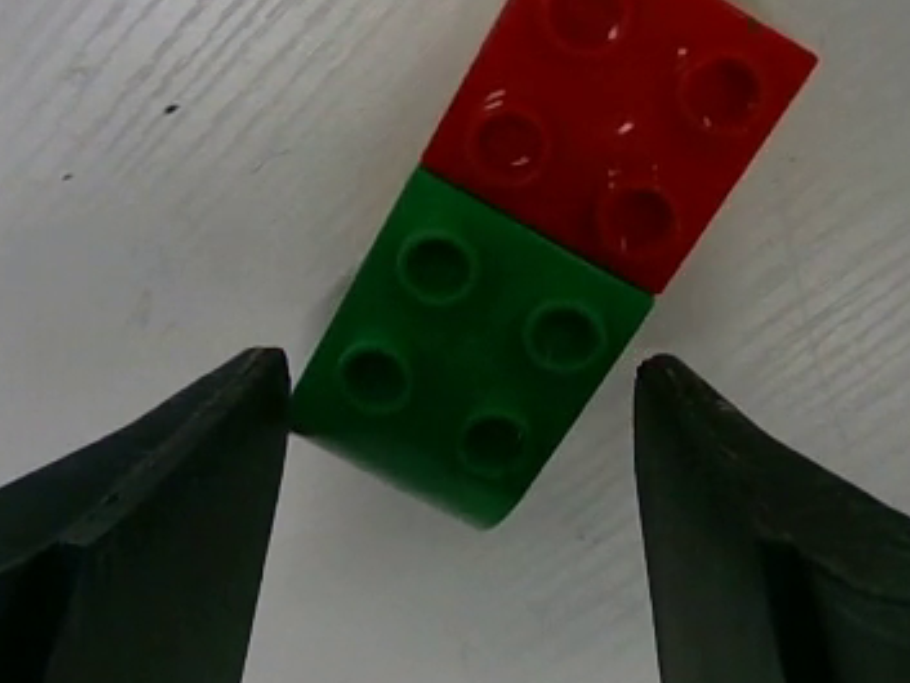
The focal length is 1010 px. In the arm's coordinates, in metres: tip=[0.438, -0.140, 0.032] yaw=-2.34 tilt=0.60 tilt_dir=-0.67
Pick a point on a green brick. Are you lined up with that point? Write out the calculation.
Green brick: at (470, 349)
Spot straight below the gripper: (453, 374)
Offset right in the picture ≈ 0.004 m
Offset up in the picture ≈ 0.015 m
Picture right, in the arm's axes = (cos(yaw), sin(yaw)) = (cos(-2.34), sin(-2.34)) = (-0.696, -0.718)
Picture up, in the arm's axes = (-sin(yaw), cos(yaw)) = (0.718, -0.696)
Move = offset right · picture right + offset up · picture up = 0.004 · (-0.696, -0.718) + 0.015 · (0.718, -0.696) = (0.008, -0.013) m
Target = tip + move = (0.438, -0.140) + (0.008, -0.013) = (0.446, -0.153) m
Distance to move = √(0.008² + (-0.013)²) = 0.015 m
Lined up (within 0.02 m)? 0.015 < 0.02, so yes
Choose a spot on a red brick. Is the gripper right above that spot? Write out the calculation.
Red brick: at (622, 96)
Spot straight below the gripper: (453, 374)
Offset right in the picture ≈ 0.021 m
Offset up in the picture ≈ 0.046 m
Picture right, in the arm's axes = (cos(yaw), sin(yaw)) = (cos(-2.34), sin(-2.34)) = (-0.696, -0.718)
Picture up, in the arm's axes = (-sin(yaw), cos(yaw)) = (0.718, -0.696)
Move = offset right · picture right + offset up · picture up = 0.021 · (-0.696, -0.718) + 0.046 · (0.718, -0.696) = (0.018, -0.047) m
Target = tip + move = (0.438, -0.140) + (0.018, -0.047) = (0.456, -0.187) m
Distance to move = √(0.018² + (-0.047)²) = 0.050 m
Lined up (within 0.02 m)? 0.050 ≥ 0.02, so no
